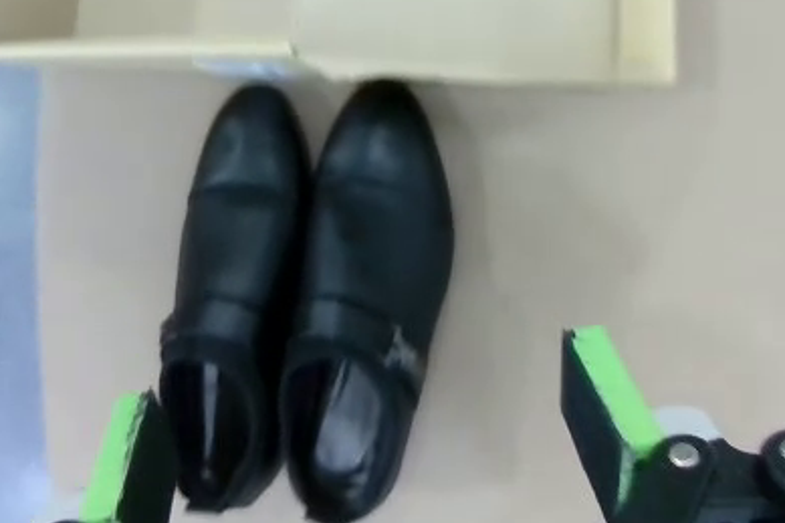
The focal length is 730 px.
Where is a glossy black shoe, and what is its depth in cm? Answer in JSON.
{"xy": [227, 332], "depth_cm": 41.1}
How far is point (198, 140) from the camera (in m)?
0.503
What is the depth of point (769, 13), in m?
0.404
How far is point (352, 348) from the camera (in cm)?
38.8
